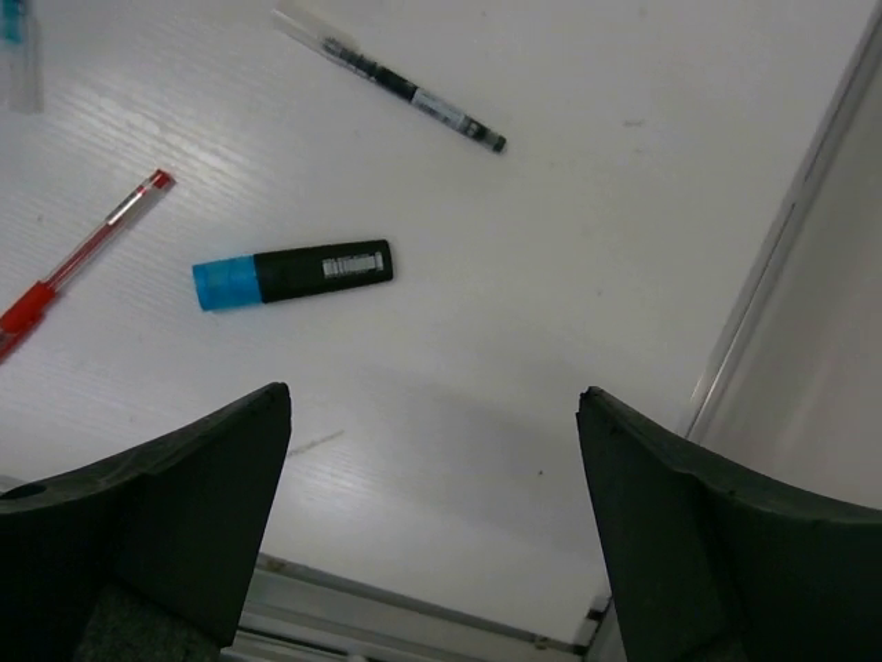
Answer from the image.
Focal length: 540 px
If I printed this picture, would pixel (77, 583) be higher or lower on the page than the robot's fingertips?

lower

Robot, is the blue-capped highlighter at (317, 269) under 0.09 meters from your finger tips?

no

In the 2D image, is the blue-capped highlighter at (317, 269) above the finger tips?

yes

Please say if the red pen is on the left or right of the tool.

left

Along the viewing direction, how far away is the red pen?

0.275 meters

